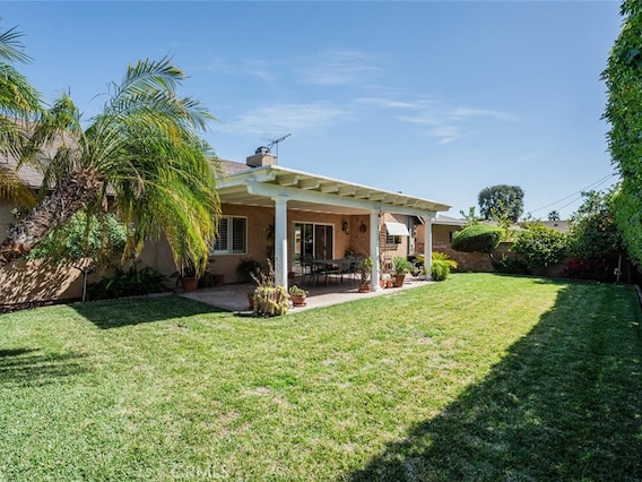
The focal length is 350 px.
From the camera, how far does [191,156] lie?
7.36 meters

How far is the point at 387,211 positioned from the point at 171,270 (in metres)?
9.14

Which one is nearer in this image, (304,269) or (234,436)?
(234,436)

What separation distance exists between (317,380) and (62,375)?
13.2ft

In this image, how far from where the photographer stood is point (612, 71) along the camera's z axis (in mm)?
5218

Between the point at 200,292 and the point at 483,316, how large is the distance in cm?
975

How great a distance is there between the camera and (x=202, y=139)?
8.03 metres

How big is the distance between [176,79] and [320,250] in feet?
45.6

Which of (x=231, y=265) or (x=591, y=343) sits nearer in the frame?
(x=591, y=343)

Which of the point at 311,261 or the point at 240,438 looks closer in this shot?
the point at 240,438

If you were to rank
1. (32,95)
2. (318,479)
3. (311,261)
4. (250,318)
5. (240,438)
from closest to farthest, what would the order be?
(318,479), (240,438), (32,95), (250,318), (311,261)

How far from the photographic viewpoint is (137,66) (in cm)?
681

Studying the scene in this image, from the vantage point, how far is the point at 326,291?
13898 millimetres

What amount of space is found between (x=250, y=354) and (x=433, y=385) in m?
3.23

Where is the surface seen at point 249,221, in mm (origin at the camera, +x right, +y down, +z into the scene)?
(-3279, -904, 16095)

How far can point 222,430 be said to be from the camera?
3988 millimetres

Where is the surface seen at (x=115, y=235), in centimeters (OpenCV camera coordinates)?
(-666, -16, 1142)

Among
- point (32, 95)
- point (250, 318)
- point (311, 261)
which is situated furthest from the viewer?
point (311, 261)

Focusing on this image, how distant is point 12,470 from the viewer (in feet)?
10.7

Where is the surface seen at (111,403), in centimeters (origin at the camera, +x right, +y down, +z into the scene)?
(-275, 213, 461)

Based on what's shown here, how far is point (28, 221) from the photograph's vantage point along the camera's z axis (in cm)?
637

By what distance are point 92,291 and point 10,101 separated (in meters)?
7.52

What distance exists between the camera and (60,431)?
12.9 ft
